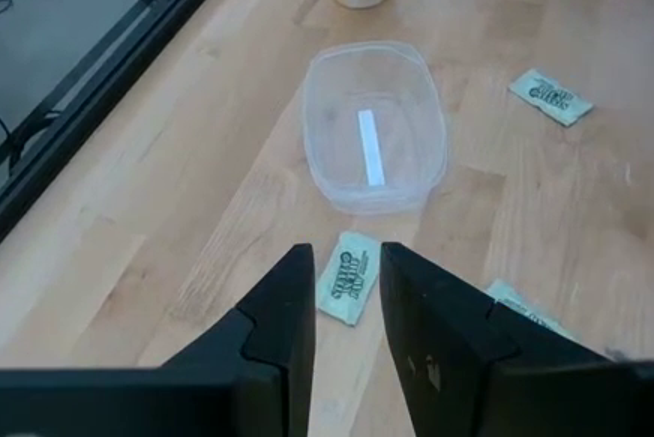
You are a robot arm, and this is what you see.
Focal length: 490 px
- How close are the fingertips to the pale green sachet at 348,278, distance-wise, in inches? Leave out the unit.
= 8.6
